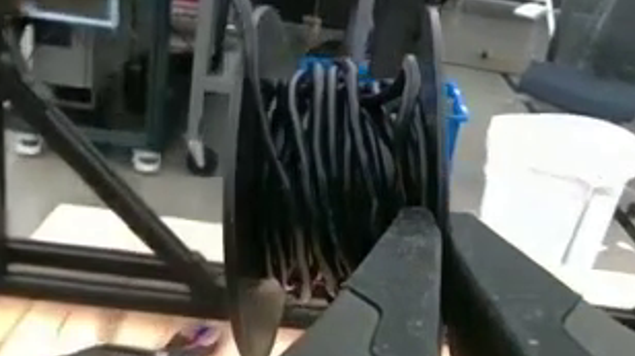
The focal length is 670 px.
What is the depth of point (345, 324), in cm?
6.7
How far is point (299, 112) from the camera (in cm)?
12.0
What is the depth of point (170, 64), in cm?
261.8
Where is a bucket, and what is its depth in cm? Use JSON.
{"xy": [565, 159], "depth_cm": 175.9}
